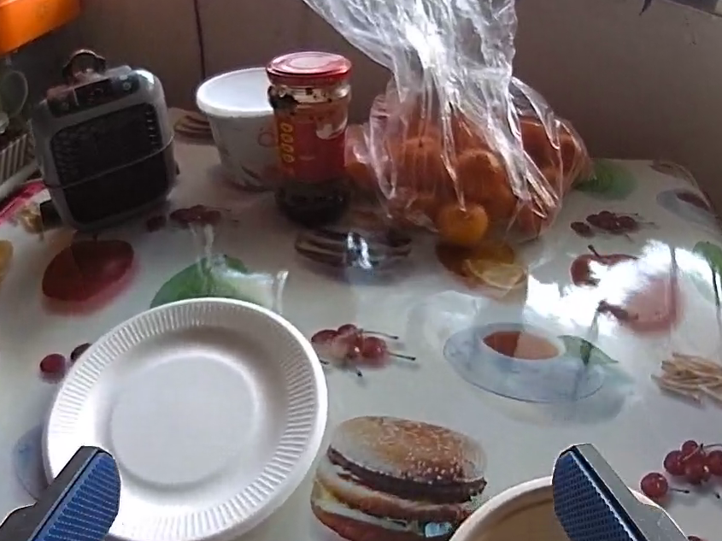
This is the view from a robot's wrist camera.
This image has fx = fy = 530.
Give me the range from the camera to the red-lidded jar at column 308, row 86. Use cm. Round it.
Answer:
36 centimeters.
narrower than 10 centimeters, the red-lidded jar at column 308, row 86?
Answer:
yes
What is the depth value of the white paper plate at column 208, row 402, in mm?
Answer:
I'd estimate 310 millimeters.
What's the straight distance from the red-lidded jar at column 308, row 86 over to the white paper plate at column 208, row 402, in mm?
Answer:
Approximately 230 millimeters.
